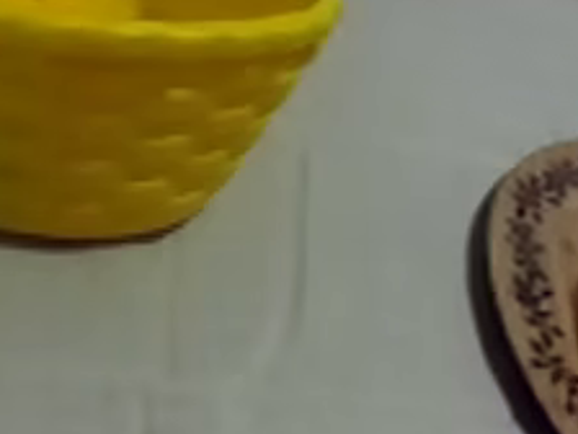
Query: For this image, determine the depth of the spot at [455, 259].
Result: About 0.479 m.
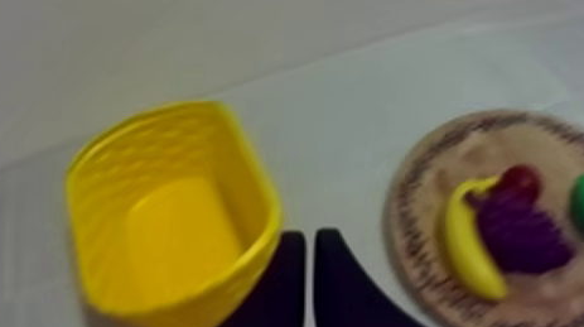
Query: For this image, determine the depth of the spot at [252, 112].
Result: About 0.670 m.
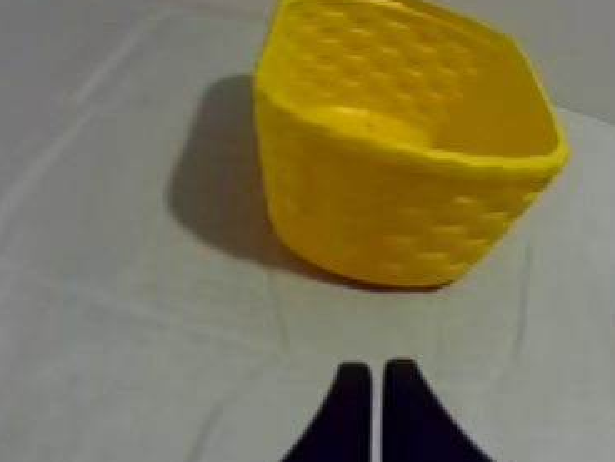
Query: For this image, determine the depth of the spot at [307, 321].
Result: About 0.377 m.
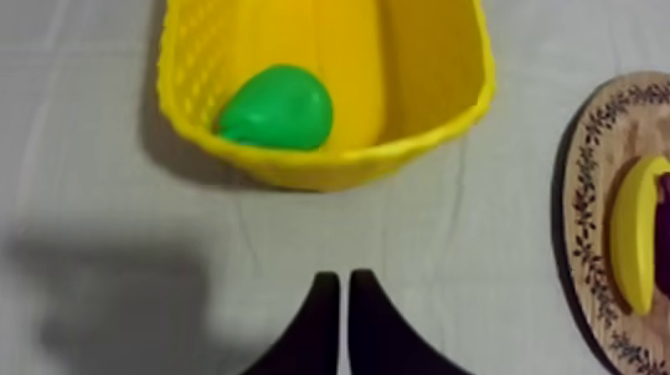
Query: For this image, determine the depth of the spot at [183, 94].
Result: About 0.267 m.
